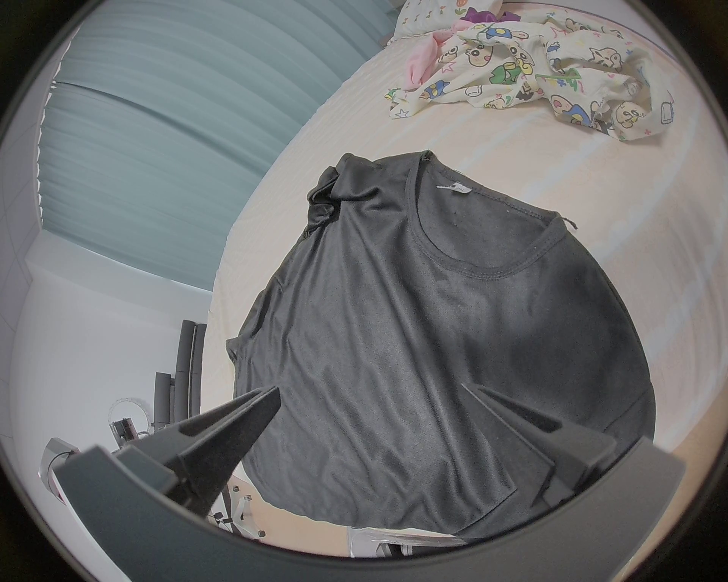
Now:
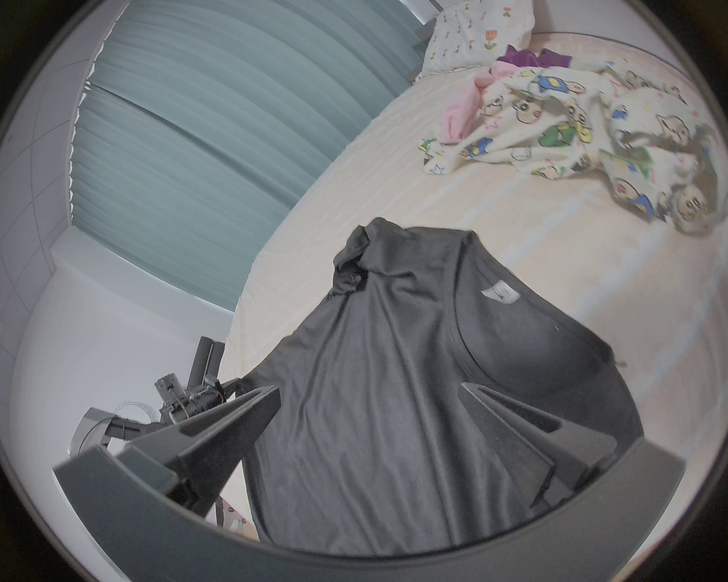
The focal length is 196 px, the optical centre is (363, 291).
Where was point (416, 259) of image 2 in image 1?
[382, 181]
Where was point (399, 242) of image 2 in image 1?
[367, 171]
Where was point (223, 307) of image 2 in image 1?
[202, 288]
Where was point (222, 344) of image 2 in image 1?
[205, 325]
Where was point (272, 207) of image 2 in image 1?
[246, 179]
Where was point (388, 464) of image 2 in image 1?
[369, 364]
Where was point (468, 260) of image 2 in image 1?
[427, 174]
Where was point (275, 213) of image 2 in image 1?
[249, 184]
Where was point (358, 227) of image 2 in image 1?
[329, 168]
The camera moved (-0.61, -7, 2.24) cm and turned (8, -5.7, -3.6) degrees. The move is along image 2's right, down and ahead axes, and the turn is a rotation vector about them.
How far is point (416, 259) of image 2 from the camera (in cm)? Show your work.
Match in image 1: (382, 181)
Lens distortion: too large to triangulate
Depth ~ 21.9 cm
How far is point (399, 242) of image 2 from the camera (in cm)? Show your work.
Match in image 1: (367, 171)
Lens distortion: too large to triangulate
Depth ~ 24.8 cm
